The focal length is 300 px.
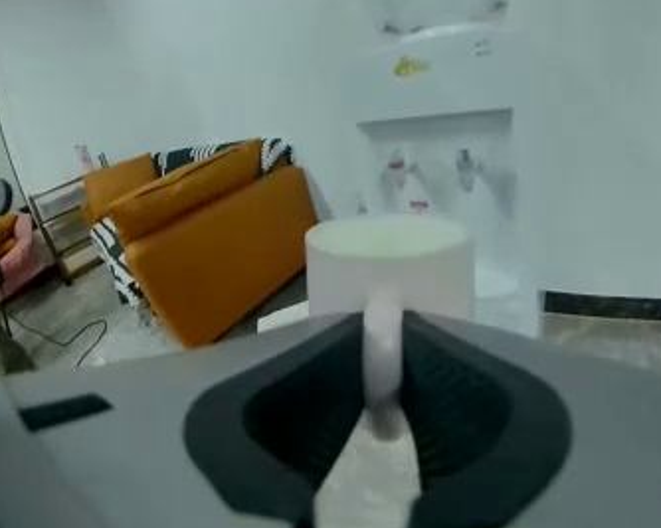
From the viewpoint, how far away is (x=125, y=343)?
137.8 centimetres

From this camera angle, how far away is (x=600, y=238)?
611 millimetres

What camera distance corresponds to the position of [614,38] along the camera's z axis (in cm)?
32.4

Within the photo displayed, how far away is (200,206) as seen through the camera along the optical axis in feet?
3.006

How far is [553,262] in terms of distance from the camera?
737 mm

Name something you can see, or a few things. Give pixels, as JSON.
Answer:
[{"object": "cup", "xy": [386, 267]}]

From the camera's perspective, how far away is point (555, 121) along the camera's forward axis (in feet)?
1.693

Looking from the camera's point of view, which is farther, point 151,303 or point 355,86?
point 151,303

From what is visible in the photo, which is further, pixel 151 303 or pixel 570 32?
pixel 151 303

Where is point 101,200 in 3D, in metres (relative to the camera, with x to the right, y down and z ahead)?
(-1.588, -0.328, 1.849)

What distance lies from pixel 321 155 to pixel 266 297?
1.909 feet

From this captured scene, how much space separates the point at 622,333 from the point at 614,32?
83.7 centimetres

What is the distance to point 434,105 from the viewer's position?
0.345 metres

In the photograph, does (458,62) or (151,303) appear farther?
(151,303)

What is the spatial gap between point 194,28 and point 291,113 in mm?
761

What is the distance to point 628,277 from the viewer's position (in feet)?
2.039

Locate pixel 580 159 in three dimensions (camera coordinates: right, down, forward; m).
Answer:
(0.593, -0.211, 0.530)

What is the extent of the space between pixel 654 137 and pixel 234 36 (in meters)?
1.454
